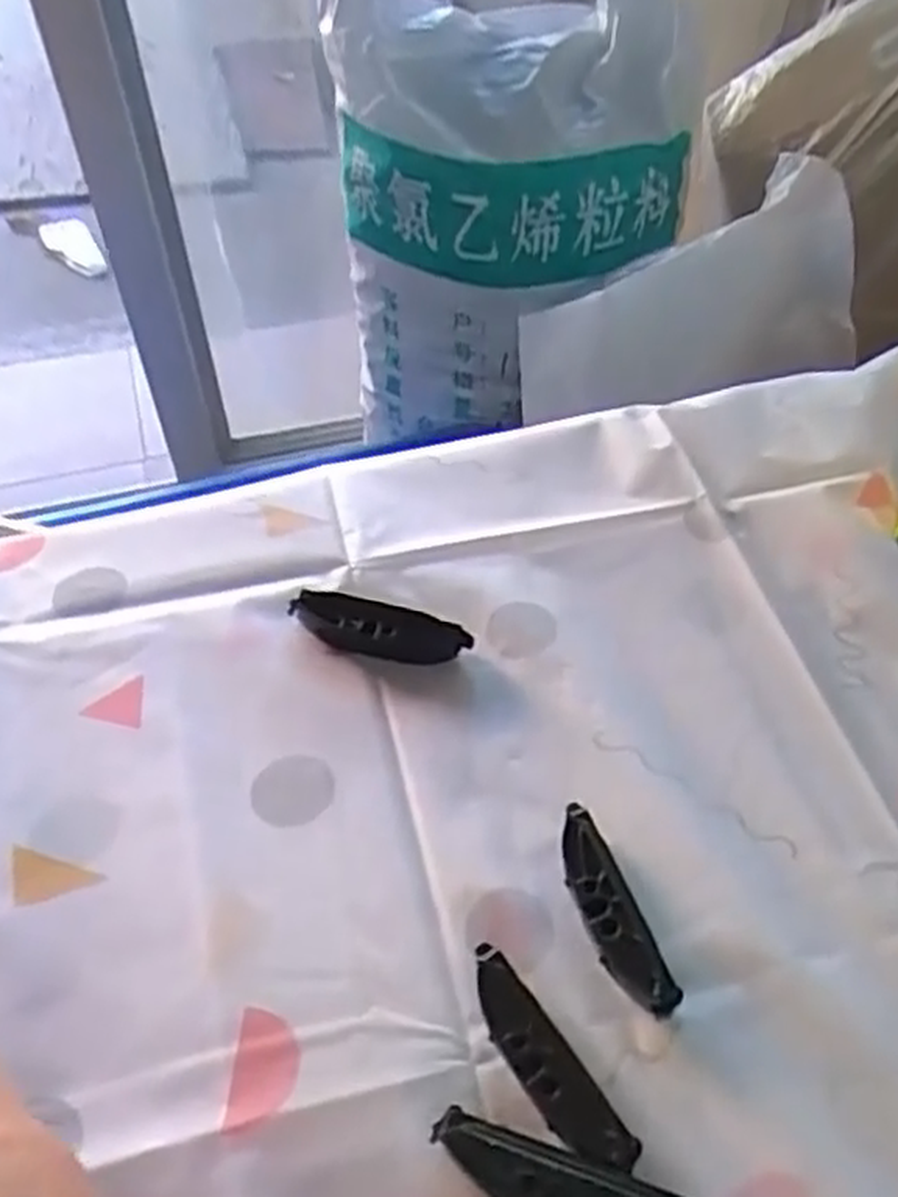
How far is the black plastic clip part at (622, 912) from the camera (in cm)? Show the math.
Edges: (567, 809), (670, 1015)
True size ≈ 8.2 cm
Size in pixels = sqrt((670 - 567)^2 + (1015 - 809)^2) = 230 px
Focal length ≈ 990 px
Distance = focal length * true size / size in pixels = 990 * 8.2 / 230 = 35.3 cm
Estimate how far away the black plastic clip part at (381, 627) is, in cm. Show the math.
Edges: (289, 605), (472, 648)
True size ≈ 8.4 cm
Size in pixels = sqrt((472 - 289)^2 + (648 - 605)^2) = 188 px
Distance = focal length * true size / size in pixels = 990 * 8.4 / 188 = 44.2 cm
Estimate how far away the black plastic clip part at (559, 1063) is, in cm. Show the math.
Edges: (474, 952), (630, 1170)
True size ≈ 8.6 cm
Size in pixels = sqrt((630 - 474)^2 + (1170 - 952)^2) = 268 px
Distance = focal length * true size / size in pixels = 990 * 8.6 / 268 = 31.8 cm
